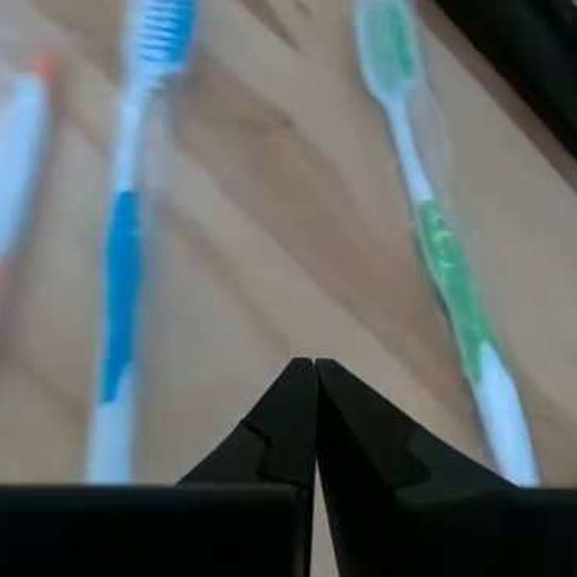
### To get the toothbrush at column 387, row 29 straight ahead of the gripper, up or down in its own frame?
Up.

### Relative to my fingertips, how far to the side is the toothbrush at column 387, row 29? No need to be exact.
3 centimetres right.

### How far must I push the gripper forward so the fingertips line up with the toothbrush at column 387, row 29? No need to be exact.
9 centimetres.

